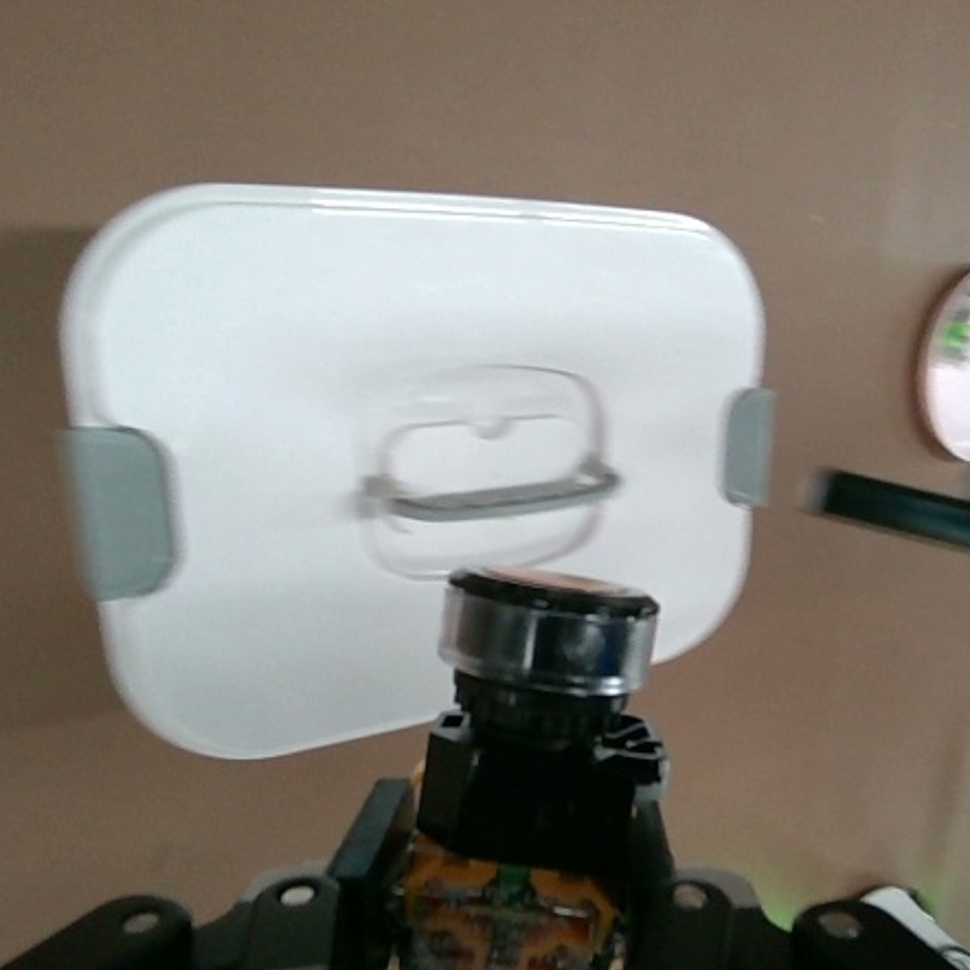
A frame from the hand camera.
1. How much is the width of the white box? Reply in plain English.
Maybe 32.1 centimetres.
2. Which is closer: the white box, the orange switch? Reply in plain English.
That would be the orange switch.
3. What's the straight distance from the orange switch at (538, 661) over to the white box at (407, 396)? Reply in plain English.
The distance is about 25.9 centimetres.
